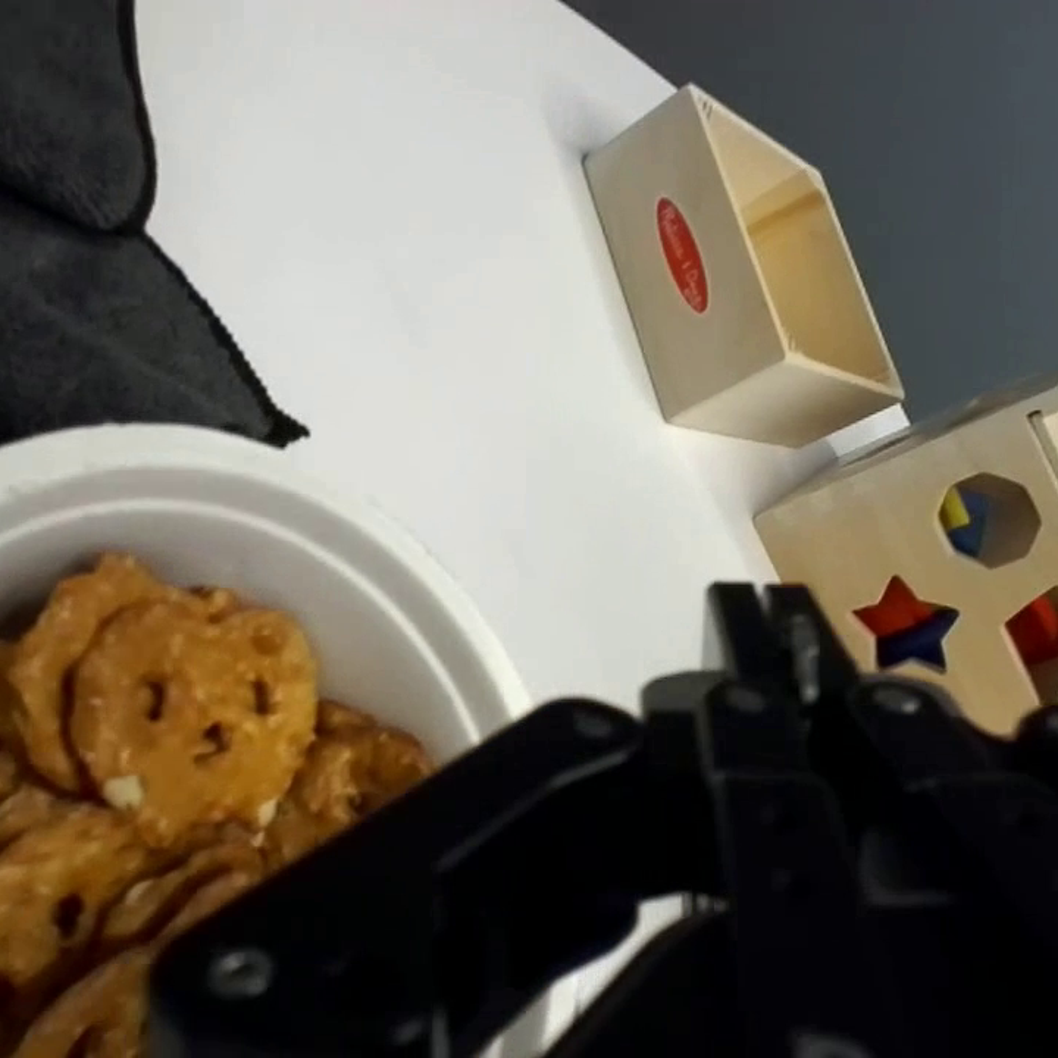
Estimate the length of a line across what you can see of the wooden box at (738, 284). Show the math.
Actual span ≈ 17.2 cm
Opposite edges: (668, 100), (799, 443)
Span in the image = √((799 - 668)² + (443 - 100)²) = 367 px
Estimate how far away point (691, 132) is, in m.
0.45
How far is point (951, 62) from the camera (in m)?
1.26
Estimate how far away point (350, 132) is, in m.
0.37
